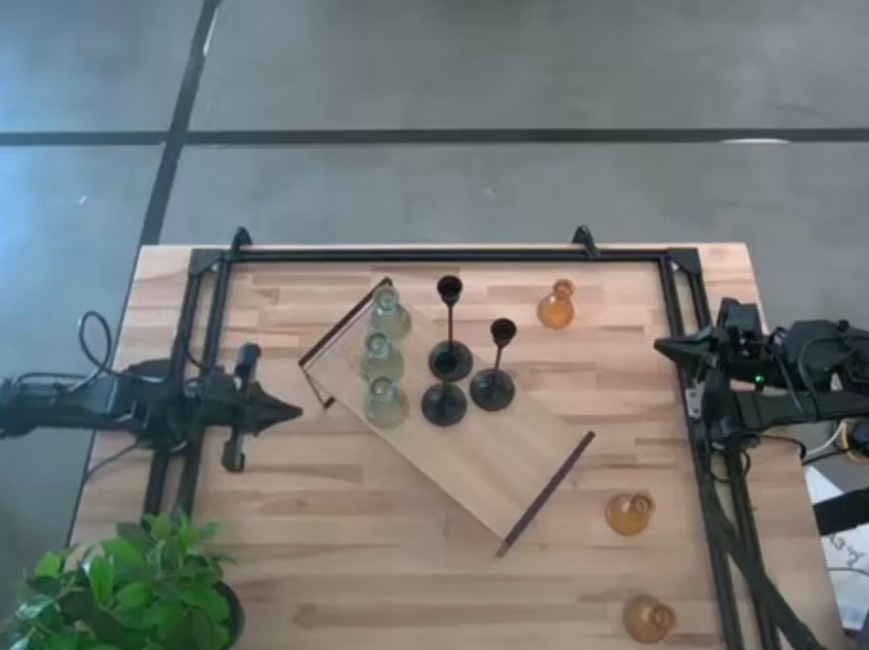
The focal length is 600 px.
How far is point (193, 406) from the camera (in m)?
0.851
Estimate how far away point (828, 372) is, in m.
0.696
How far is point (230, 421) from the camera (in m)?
0.857
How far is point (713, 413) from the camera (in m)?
0.759
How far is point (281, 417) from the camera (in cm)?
87.6
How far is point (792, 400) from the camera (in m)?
0.917
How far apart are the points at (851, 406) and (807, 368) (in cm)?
29.2
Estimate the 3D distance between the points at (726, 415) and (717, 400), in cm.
20.2
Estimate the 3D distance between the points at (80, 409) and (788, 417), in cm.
104.7
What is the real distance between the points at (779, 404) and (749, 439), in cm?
7.5
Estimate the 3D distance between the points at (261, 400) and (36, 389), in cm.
32.9
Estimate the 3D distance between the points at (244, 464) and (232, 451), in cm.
5.6
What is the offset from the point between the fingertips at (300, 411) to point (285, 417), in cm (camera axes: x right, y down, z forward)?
-2.1, 0.8, -0.5
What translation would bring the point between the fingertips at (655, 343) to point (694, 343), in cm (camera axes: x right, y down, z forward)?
4.6, 0.0, -2.3
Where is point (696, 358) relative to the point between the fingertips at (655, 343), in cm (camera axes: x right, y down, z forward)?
4.4, 2.0, -3.4
